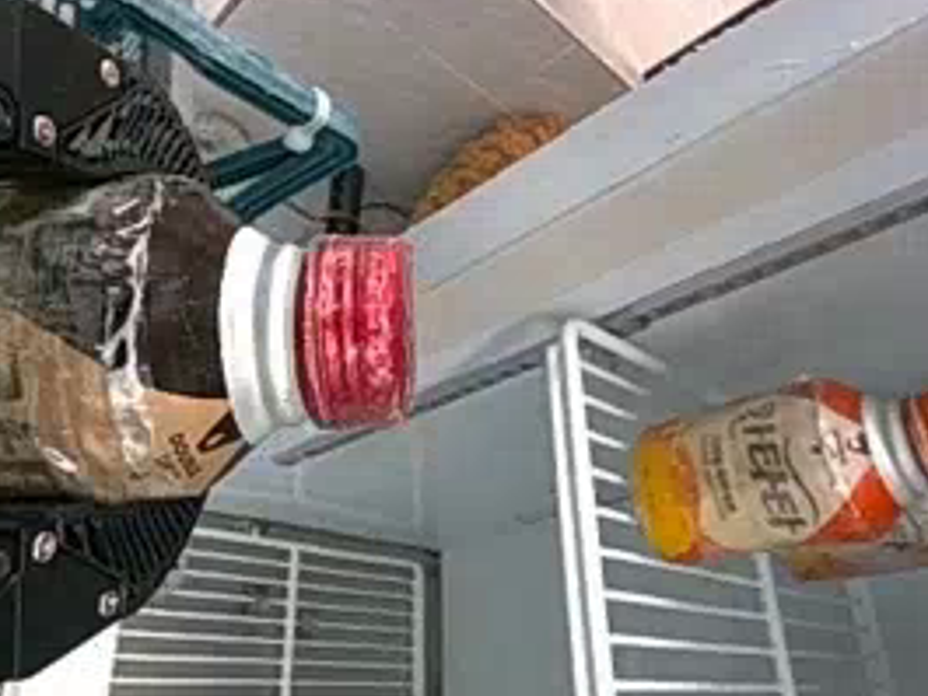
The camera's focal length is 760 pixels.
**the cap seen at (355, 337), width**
Looks like 2.2 centimeters.

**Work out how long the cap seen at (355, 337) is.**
Around 3.8 centimeters, longest side.

